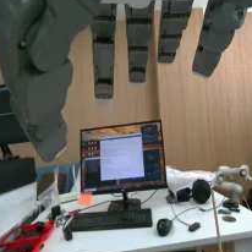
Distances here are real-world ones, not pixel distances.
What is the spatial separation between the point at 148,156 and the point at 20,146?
2464 millimetres

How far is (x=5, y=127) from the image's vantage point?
1.128m

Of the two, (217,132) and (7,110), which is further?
(217,132)

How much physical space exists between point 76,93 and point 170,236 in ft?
7.917

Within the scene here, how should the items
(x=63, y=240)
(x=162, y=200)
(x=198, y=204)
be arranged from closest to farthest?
(x=63, y=240), (x=198, y=204), (x=162, y=200)

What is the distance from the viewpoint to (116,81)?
282.9 cm

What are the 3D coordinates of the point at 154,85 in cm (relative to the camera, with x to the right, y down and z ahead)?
(49.2, -53.0, 285.5)

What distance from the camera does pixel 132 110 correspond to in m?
2.806

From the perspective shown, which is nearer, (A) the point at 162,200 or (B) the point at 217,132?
(A) the point at 162,200

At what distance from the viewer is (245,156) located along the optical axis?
275.3cm

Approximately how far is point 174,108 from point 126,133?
5.589ft

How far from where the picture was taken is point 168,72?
2.636 m

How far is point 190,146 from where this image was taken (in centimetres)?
256.0

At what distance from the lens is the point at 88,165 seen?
3.505ft

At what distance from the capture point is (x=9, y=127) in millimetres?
1123

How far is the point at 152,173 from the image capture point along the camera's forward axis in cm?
102.0

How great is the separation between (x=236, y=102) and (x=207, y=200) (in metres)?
2.415

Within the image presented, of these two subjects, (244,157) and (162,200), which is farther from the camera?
(244,157)

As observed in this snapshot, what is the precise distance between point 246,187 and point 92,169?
9.145ft

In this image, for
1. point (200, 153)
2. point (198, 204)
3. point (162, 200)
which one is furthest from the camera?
point (200, 153)

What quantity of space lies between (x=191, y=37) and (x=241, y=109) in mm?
1270

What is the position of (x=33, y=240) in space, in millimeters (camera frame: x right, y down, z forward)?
(-403, 376, 739)

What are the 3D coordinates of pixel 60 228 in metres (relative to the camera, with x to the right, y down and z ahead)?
(-0.340, 0.400, 0.880)
